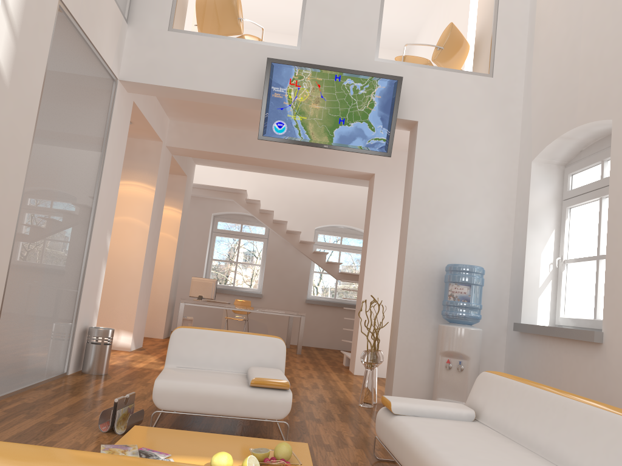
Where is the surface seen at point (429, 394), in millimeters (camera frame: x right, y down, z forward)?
(1182, 1613, 5387)

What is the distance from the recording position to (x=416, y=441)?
2.72m

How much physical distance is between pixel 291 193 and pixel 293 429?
831 centimetres

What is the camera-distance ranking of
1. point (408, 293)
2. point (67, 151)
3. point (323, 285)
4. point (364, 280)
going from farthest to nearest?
point (323, 285)
point (364, 280)
point (408, 293)
point (67, 151)

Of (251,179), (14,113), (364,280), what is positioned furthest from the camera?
(251,179)

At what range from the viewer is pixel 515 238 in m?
5.59

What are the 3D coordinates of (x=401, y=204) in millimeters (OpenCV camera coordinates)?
(1359, -426, 8118)

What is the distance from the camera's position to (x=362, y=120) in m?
5.53

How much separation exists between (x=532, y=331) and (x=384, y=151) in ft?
7.36

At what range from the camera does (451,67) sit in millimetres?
5842

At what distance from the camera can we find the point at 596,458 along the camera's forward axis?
87.7 inches

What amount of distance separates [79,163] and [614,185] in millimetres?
4430

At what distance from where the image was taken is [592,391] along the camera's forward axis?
3962 mm

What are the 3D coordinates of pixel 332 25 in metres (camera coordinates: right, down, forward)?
(0.23, -2.22, 5.78)

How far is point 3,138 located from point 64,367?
8.20 feet

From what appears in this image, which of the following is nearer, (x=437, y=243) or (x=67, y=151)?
(x=67, y=151)

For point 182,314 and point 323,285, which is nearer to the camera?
point 182,314

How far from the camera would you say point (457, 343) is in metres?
5.02

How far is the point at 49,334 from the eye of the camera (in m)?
4.65

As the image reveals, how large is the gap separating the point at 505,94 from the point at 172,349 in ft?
14.2

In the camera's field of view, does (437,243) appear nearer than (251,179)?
Yes

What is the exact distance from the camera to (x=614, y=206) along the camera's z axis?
3.98m

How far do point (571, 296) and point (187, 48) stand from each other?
4.64 m
